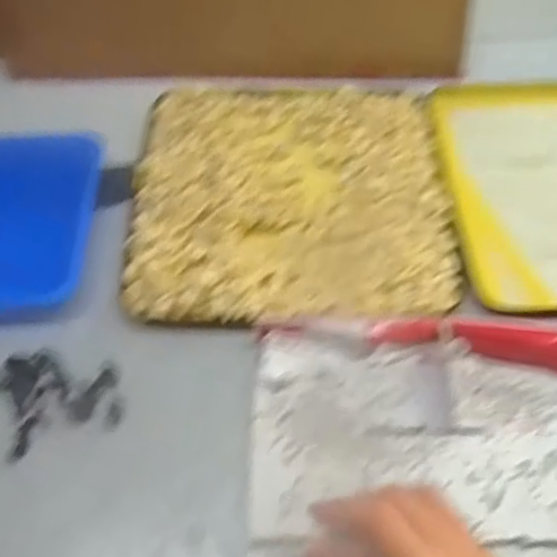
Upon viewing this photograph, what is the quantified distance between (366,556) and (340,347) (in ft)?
0.50

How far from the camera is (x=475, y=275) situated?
0.47 metres

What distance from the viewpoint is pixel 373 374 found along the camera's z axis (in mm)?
430

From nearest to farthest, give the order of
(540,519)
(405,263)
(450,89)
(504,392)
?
(540,519) → (504,392) → (405,263) → (450,89)

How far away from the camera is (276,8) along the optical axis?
0.61 m

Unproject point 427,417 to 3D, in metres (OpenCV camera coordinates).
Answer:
(0.092, 0.085, 0.412)

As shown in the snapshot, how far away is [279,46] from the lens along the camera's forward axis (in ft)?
2.08

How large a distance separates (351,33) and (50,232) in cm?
35.2

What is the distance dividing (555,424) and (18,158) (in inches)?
20.10

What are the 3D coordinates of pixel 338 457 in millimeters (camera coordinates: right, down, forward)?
(36, 107, 405)

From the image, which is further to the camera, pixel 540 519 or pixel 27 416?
pixel 27 416

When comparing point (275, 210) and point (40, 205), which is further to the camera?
point (40, 205)

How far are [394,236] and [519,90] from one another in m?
0.21

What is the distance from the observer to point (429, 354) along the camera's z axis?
429mm

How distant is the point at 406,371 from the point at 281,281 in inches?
4.12

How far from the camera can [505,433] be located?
40.8 centimetres

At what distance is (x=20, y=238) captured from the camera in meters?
0.65

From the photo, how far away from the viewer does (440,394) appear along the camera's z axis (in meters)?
0.42

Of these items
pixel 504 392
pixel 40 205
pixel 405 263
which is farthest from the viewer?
pixel 40 205

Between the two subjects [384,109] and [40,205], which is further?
[40,205]

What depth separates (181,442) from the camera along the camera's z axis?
41.4 cm

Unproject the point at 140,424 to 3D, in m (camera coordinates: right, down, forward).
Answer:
(-0.085, 0.090, 0.420)
